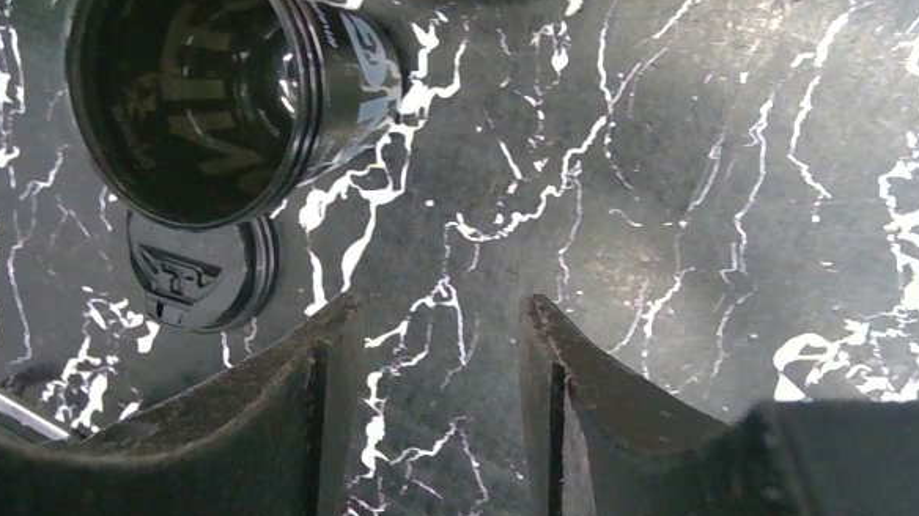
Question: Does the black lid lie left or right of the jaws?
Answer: left

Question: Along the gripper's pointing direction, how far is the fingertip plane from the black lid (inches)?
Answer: 4.5

